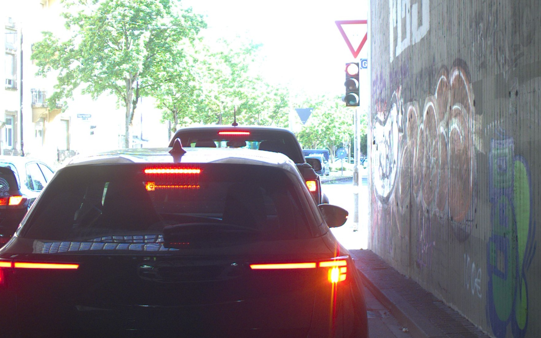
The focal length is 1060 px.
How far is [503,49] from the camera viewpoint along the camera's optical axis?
7867 millimetres

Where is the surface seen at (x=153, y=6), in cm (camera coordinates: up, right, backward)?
(819, -592, -5384)

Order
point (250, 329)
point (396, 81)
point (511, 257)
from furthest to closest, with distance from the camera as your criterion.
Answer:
point (396, 81) → point (511, 257) → point (250, 329)

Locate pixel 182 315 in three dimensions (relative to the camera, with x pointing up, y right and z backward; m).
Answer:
(-0.59, -0.35, -4.26)

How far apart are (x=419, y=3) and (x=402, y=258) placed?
3.28 metres

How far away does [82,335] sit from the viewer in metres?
4.31

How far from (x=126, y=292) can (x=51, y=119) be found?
2388 inches

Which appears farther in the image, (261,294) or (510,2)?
(510,2)

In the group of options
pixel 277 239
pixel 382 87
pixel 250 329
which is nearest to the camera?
pixel 250 329

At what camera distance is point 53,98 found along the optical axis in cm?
6389

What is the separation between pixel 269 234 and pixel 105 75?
180ft

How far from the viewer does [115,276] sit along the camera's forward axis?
423 centimetres

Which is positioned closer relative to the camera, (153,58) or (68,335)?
(68,335)

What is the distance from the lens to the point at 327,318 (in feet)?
14.4

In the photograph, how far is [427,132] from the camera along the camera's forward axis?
448 inches

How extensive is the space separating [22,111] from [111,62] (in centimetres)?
844

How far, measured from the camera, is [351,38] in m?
19.5

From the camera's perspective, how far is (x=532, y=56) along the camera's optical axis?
7.01 metres

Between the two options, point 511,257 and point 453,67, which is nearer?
point 511,257

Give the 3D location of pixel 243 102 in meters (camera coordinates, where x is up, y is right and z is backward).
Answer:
(4.87, -2.01, -78.03)

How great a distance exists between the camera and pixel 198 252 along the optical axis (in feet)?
14.4

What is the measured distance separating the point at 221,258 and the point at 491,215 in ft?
14.5

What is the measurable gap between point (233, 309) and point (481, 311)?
4633mm
